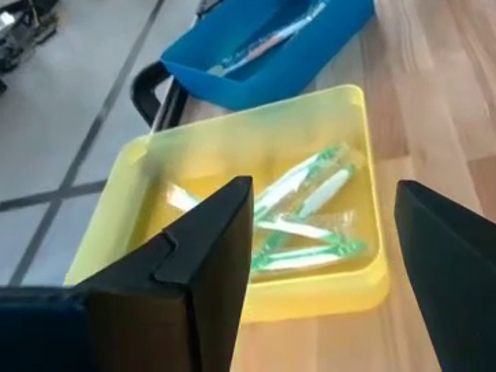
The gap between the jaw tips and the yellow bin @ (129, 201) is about 0.380 m.
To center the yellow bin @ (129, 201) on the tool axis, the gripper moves 0.171 m to the left and 0.165 m down.
